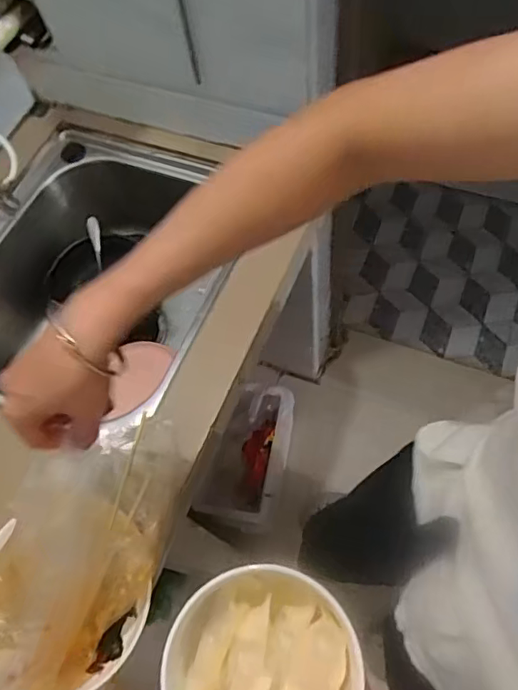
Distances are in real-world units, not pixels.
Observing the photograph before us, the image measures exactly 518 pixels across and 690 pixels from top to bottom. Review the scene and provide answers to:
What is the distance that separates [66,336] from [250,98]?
49.9 cm

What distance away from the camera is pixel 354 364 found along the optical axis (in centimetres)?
152.0

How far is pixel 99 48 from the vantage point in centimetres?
73.5

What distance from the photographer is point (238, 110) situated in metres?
0.732

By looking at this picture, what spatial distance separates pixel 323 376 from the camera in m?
1.507

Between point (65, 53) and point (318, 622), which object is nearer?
point (318, 622)

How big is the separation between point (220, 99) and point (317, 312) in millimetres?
708

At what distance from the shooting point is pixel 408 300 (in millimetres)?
1556

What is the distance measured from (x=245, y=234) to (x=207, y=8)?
0.400 metres

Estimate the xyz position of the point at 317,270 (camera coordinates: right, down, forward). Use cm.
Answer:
(13.6, -17.6, 127.7)

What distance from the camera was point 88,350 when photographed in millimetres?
362

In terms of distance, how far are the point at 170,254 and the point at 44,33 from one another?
586 mm

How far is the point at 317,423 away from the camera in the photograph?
4.858 ft

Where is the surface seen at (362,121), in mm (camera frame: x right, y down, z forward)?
(62, -135, 326)

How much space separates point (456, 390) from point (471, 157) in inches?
50.40

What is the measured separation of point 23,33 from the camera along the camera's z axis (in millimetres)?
759

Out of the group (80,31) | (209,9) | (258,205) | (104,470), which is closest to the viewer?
(258,205)

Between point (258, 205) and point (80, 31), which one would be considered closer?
point (258, 205)

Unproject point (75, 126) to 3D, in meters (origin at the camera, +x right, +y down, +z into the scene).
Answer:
(-0.287, -0.345, 0.864)

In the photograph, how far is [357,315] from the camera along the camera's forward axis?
1.549 meters

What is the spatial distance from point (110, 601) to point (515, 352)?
1.315 meters

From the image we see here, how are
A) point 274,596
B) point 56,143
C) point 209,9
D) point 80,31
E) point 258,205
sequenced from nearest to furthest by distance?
point 258,205 → point 274,596 → point 209,9 → point 80,31 → point 56,143

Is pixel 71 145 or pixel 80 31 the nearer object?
pixel 80 31
